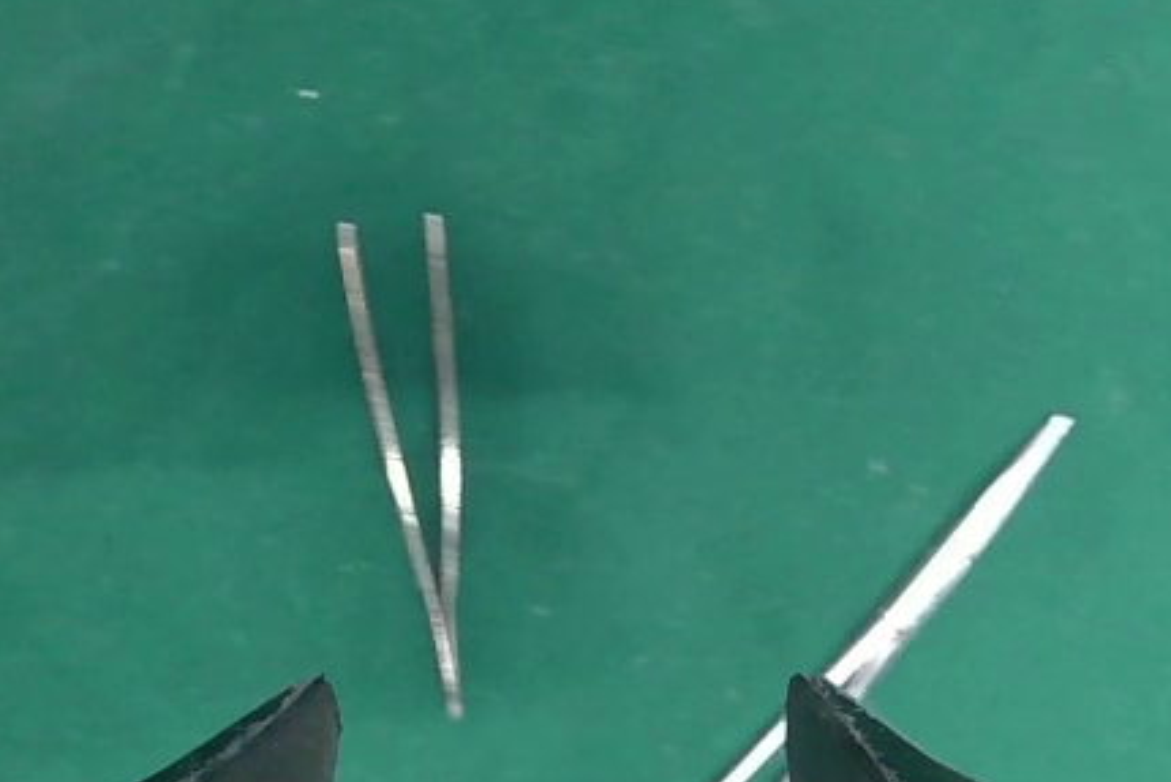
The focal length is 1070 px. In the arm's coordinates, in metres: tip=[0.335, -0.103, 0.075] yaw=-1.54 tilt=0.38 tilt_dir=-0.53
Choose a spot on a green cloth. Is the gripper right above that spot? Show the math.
Green cloth: at (837, 167)
Spot straight below the gripper: (508, 494)
Error right in the picture ≈ 0.059 m
Error up in the picture ≈ 0.058 m
Picture right, in the arm's axes = (cos(yaw), sin(yaw)) = (cos(-1.54), sin(-1.54)) = (0.031, -1.000)
Picture up, in the arm's axes = (-sin(yaw), cos(yaw)) = (1.000, 0.031)
Move = error right * picture right + error up * picture up = 0.059 * (0.031, -1.000) + 0.058 * (1.000, 0.031) = (0.060, -0.057) m
New position = tip + move = (0.335, -0.103) + (0.060, -0.057) = (0.395, -0.160) m
Distance to move = sqrt(0.060^2 + (-0.057)^2) = 0.083 m
Lined up (within 0.02 m)? 0.083 >= 0.02, so no
